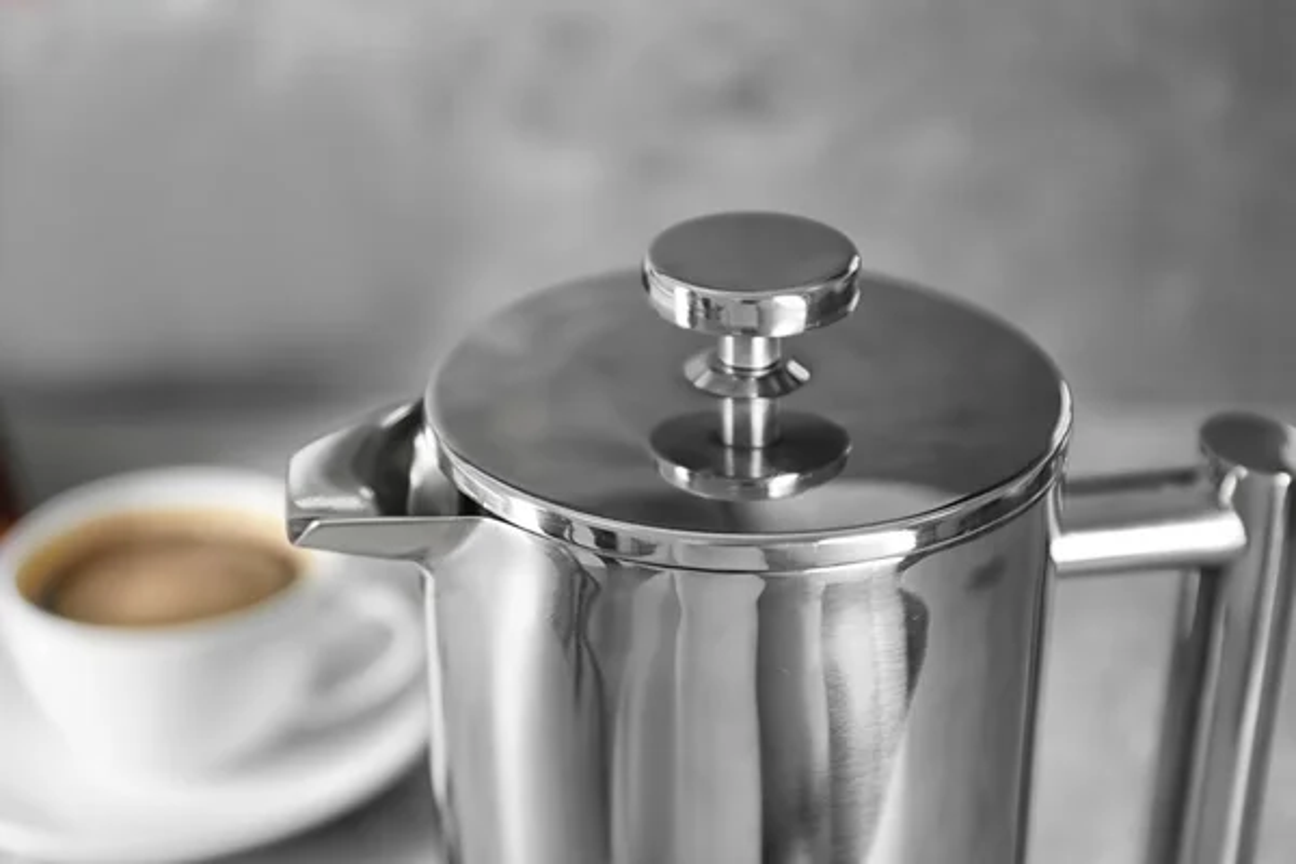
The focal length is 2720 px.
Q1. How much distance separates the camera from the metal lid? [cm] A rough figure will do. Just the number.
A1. 44

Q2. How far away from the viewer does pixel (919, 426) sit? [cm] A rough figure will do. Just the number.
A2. 44

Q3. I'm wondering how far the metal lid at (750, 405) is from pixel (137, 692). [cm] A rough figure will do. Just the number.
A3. 22

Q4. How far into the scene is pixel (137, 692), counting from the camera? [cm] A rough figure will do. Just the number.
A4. 60

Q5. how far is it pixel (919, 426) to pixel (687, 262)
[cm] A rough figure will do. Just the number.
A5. 5

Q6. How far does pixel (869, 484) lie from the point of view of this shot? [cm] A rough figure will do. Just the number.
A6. 42

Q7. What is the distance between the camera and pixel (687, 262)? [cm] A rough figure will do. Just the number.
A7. 43

